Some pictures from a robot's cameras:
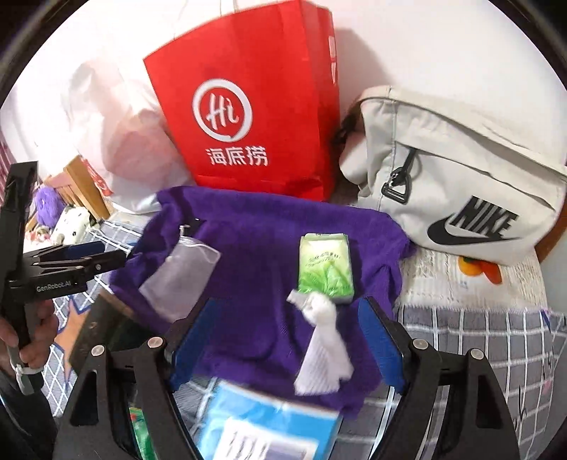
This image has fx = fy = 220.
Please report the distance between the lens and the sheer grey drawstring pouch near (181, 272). 25.3 cm
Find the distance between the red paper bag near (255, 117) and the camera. 21.0 cm
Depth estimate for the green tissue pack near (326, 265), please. 21.0 cm
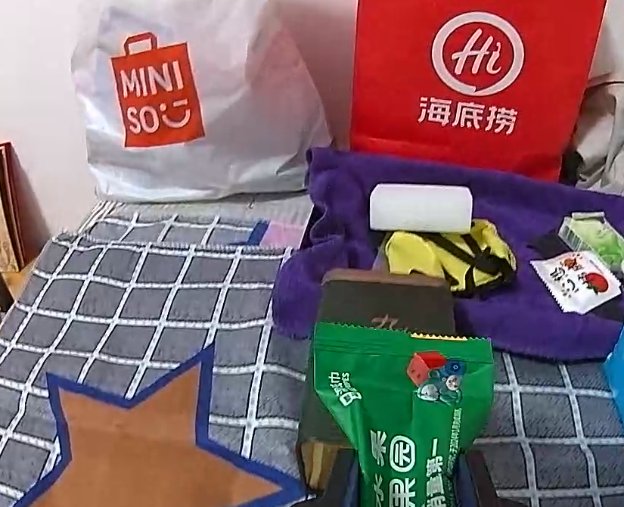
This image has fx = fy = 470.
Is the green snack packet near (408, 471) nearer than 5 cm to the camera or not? no
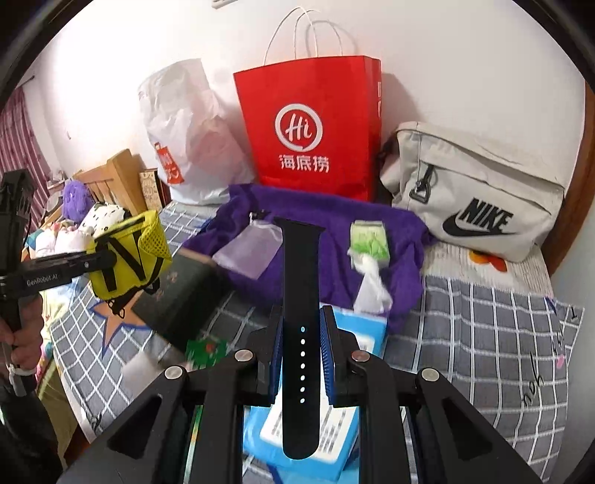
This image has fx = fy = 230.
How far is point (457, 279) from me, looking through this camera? 27.4 cm
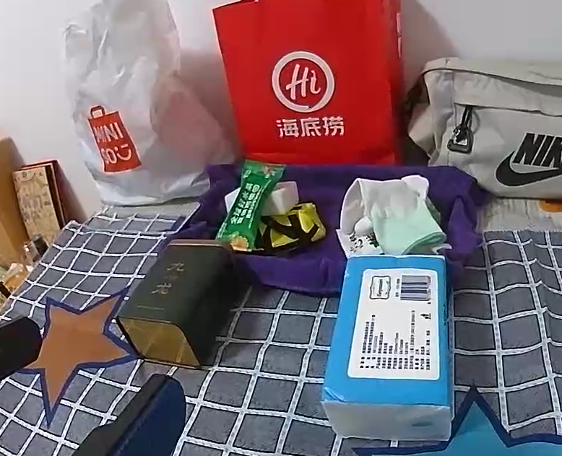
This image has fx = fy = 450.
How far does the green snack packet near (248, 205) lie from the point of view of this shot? 51.9 cm
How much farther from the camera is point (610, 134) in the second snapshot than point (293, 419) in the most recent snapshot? 8.8 cm
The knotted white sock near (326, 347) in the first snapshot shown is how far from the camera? 14.9 cm
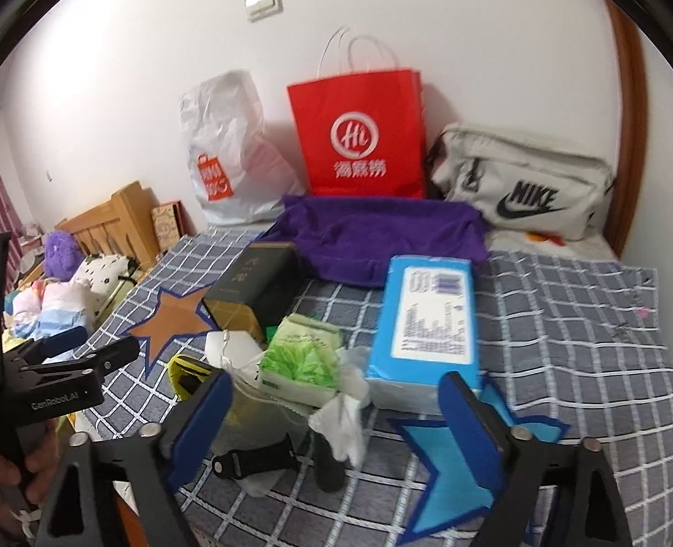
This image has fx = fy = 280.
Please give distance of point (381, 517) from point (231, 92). 61.2 cm
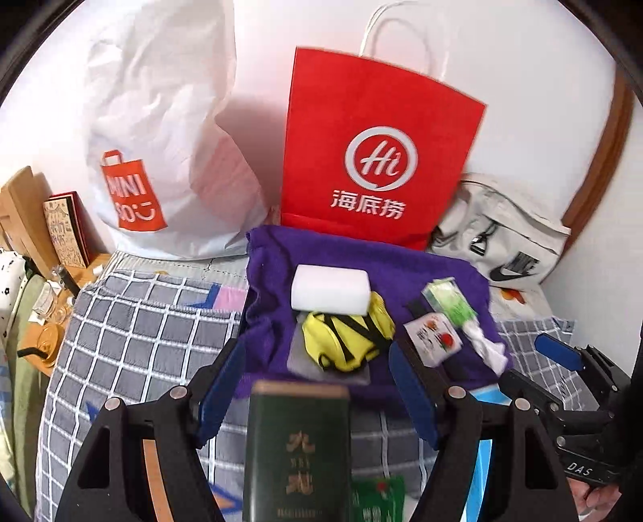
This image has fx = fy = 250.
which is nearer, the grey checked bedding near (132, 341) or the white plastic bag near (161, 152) the white plastic bag
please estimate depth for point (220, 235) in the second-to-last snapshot 56.3 cm
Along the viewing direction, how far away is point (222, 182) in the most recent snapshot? 23.5 cm
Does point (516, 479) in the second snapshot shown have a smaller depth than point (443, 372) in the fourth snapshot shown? yes
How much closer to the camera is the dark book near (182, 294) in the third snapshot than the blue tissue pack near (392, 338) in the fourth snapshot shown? 7.1 cm
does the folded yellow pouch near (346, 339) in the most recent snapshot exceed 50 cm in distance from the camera no
